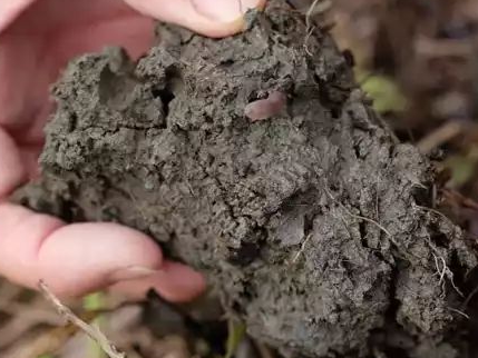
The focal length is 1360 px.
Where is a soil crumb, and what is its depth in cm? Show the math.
Position in the image: (264, 187)
Edges: (72, 63), (459, 316)
Span in pixels = √((459 − 72)² + (316 − 63)²) = 462 px
True span ≈ 9.8 cm
Distance = focal length × true span ÷ span in pixels = 1360 × 9.8 ÷ 462 = 28.8 cm
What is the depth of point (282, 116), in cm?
29.0
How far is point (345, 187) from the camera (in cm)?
28.7
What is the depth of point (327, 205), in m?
0.286
